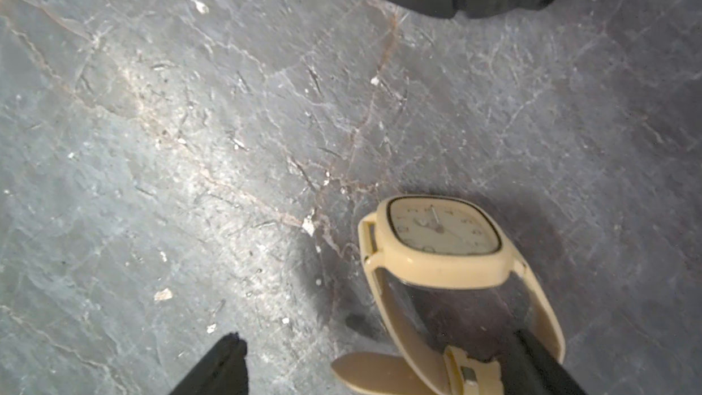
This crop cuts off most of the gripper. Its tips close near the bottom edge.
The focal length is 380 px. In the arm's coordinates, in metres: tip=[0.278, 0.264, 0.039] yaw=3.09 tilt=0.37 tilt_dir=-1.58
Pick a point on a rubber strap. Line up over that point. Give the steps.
Rubber strap: at (407, 332)
Going straight down, the gripper lands at: (376, 304)
Offset right in the picture ≈ 0.009 m
Offset up in the picture ≈ 0.000 m
Picture right, in the arm's axes = (cos(yaw), sin(yaw)) = (cos(3.09), sin(3.09)) = (-0.999, 0.052)
Picture up, in the arm's axes = (-sin(yaw), cos(yaw)) = (-0.052, -0.999)
Move = offset right × picture right + offset up × picture up = 0.009 × (-0.999, 0.052) + 0.000 × (-0.052, -0.999) = (-0.009, 0.000) m
New position = tip + move = (0.278, 0.264) + (-0.009, 0.000) = (0.269, 0.264) m
Length of the move = √((-0.009)² + 0.000²) = 0.009 m
Lined up before the move (within 0.02 m)? 0.009 < 0.02, so yes
